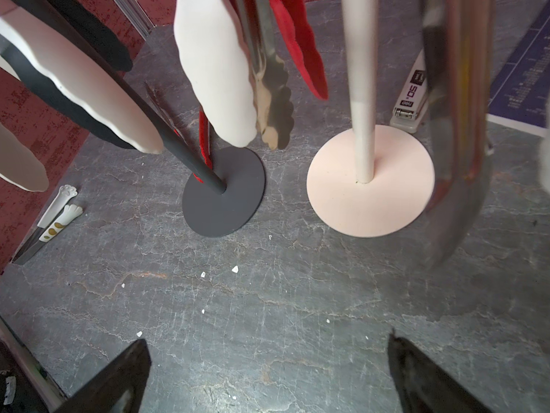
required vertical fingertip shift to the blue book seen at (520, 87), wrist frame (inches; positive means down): -3.3
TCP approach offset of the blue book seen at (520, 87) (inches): 9.1
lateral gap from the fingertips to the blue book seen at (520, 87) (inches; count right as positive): +10.6
